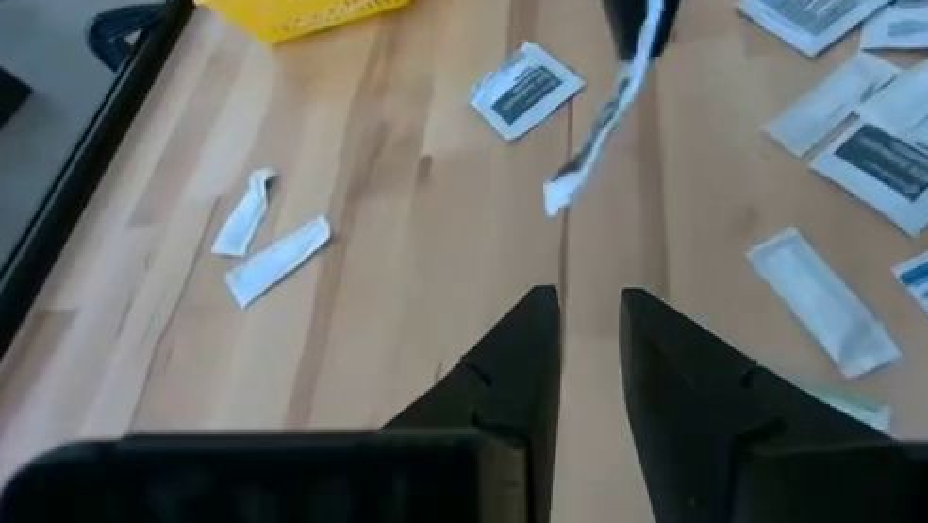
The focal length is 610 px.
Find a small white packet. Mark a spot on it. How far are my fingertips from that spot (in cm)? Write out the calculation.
Where the fingertips would meet: at (590, 312), depth: about 11.0 cm
Small white packet: at (812, 287), depth: about 22.5 cm
Ahead = object depth - fingertip depth = 22.5 - 11.0 = 11.5 cm
Right of the fingertips: about 9.3 cm
Down from the fingertips: about 1.1 cm
Distance = sqrt(ahead^2 + right^2 + down^2) = sqrt(11.5^2 + 9.3^2 + 1.1^2) = 14.8 cm
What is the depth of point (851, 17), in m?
0.284
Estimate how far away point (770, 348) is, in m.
0.219
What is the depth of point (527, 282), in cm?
26.9
